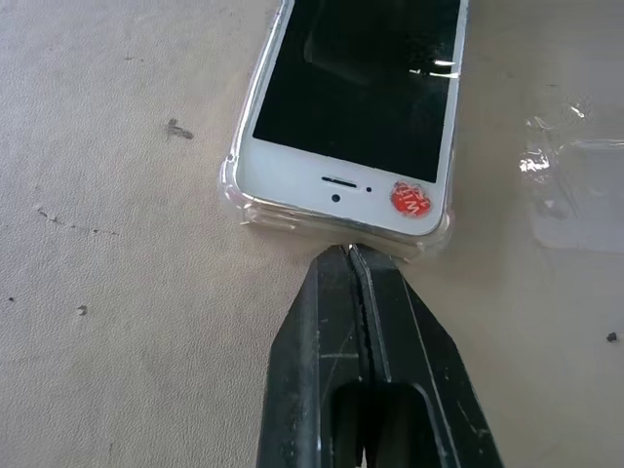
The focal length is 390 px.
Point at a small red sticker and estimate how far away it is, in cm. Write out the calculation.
Pixel: (411, 200)
Edge pixels: (392, 191), (429, 209)
Apparent size = √((429 - 392)² + (209 - 191)²) = 41 px
Actual size ≈ 1.1 cm
Depth = focal length × actual size / apparent size = 390 × 1.1 / 41 = 10.5 cm
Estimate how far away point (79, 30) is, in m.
0.118
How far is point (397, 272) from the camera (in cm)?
8.5
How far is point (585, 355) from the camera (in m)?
0.105
